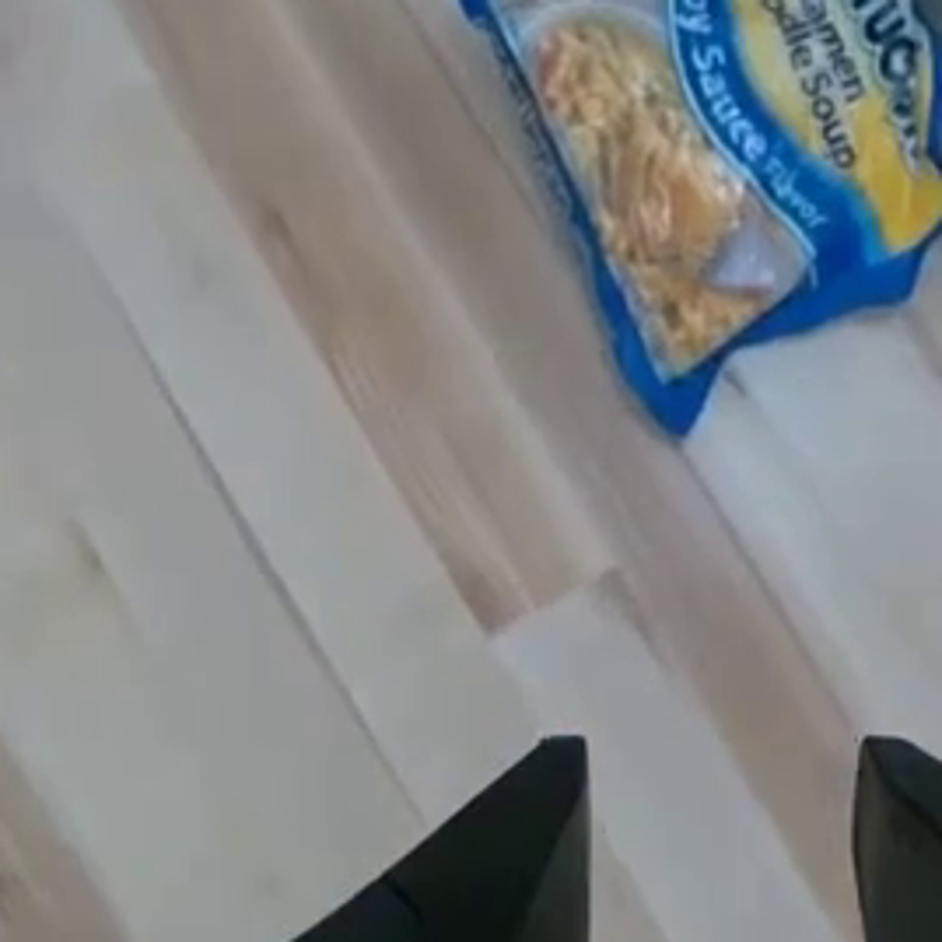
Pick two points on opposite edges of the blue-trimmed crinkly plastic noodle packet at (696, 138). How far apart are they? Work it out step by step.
Actual span ≈ 11.1 cm
Edges: (558, 199), (931, 37)
Apparent span = √((931 − 558)² + (199 − 37)²) = 407 px
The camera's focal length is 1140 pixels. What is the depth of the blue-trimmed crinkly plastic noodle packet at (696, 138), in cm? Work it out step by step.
Distance = focal length × actual span / apparent span = 1140 × 11.1 / 407 = 31.1 cm
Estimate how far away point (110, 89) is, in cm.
34.4
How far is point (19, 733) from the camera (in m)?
0.336
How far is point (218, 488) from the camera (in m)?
0.339
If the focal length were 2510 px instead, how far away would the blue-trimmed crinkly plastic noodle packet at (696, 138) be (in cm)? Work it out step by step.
Distance = focal length × actual span / apparent span = 2510 × 11.1 / 407 = 68.5 cm
